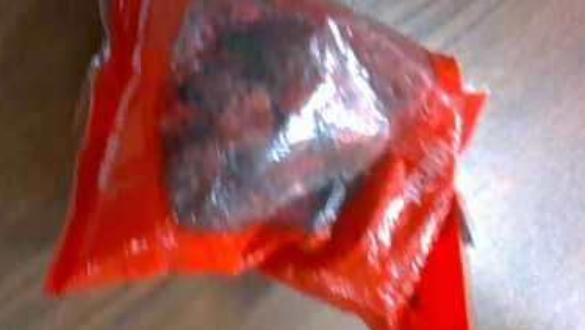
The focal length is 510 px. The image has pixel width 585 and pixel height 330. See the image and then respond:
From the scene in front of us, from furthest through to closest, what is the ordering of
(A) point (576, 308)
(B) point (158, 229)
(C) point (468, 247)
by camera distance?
(A) point (576, 308) → (C) point (468, 247) → (B) point (158, 229)

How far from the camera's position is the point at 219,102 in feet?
0.365

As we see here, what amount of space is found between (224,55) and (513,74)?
0.179 metres

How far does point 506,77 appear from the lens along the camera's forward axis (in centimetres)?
24.7

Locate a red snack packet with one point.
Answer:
[266,160]

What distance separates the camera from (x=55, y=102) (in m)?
0.145

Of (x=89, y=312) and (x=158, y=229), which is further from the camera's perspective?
(x=89, y=312)

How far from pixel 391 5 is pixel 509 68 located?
7.5 centimetres

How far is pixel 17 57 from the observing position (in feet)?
0.451

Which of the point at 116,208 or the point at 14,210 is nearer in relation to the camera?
the point at 116,208

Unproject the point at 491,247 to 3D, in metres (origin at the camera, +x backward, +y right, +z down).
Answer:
(-0.267, 0.099, 0.042)

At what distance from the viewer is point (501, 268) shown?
275mm

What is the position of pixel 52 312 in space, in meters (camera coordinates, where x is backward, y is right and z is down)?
(-0.154, -0.078, 0.048)

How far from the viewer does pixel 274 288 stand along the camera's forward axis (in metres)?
0.200

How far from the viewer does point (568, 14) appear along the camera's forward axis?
261 mm

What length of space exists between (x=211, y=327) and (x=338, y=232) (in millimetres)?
82

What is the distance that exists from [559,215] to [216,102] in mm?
245

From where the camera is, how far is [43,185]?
5.76 inches
